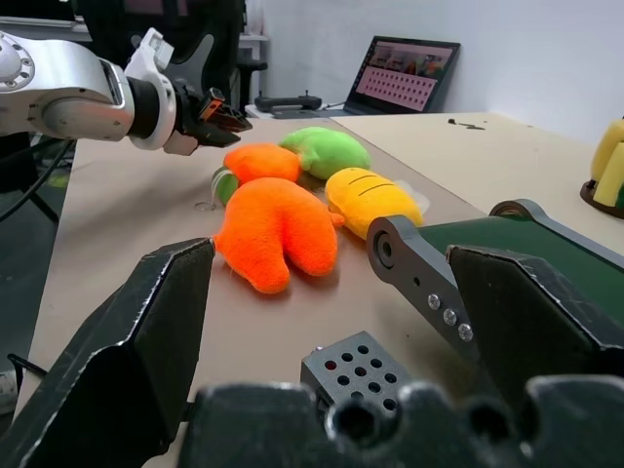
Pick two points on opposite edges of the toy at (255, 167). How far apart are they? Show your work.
Actual size ≈ 9.2 cm
Opposite edges: (212, 181), (295, 155)
Apparent size = √((295 − 212)² + (181 − 155)²) = 87 px
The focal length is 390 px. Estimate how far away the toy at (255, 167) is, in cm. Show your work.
Depth = focal length × actual size / apparent size = 390 × 9.2 / 87 = 41.2 cm
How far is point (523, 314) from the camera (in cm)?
7.1
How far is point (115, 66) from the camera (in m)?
0.306
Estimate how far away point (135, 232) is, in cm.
32.7
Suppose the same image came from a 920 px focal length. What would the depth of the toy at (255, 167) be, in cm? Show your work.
Depth = focal length × actual size / apparent size = 920 × 9.2 / 87 = 97.3 cm
